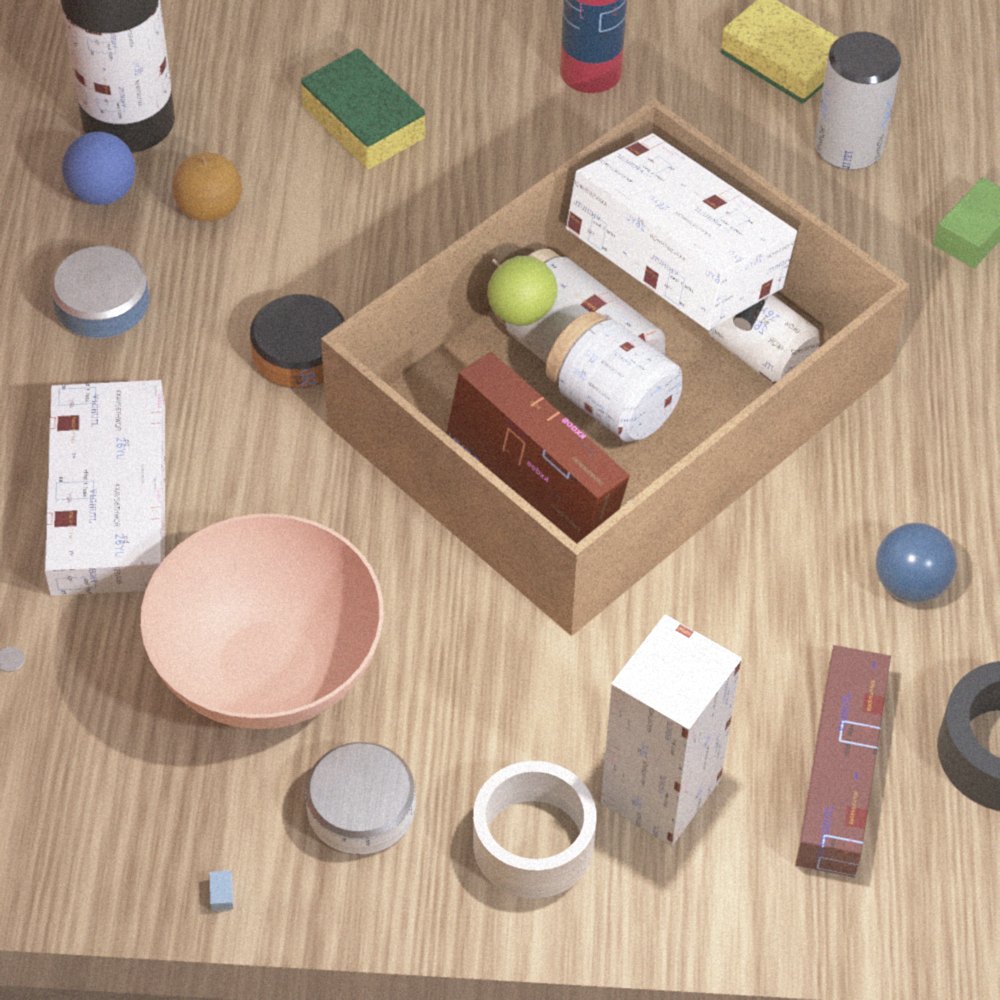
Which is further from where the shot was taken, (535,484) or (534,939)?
(535,484)

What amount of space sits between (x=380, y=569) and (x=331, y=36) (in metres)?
0.628

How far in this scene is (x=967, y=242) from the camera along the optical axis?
7.634ft

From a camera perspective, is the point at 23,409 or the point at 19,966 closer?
the point at 19,966

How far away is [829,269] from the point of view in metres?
2.240

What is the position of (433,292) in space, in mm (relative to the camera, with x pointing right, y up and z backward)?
(-57, 179, -2210)

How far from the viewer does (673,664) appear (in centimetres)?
188.3

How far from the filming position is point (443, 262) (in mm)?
2191

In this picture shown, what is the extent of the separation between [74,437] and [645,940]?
649 millimetres

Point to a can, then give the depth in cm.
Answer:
[857,100], 233.5 cm

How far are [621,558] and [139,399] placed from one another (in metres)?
0.443

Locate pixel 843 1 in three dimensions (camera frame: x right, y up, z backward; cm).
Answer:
(34.0, 49.4, -254.5)

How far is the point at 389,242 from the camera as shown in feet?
7.729

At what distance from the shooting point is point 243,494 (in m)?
2.190

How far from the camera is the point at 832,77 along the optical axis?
233.5 cm

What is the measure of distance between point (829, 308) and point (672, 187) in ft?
0.610

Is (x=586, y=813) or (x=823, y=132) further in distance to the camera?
(x=823, y=132)

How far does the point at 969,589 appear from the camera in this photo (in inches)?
84.39
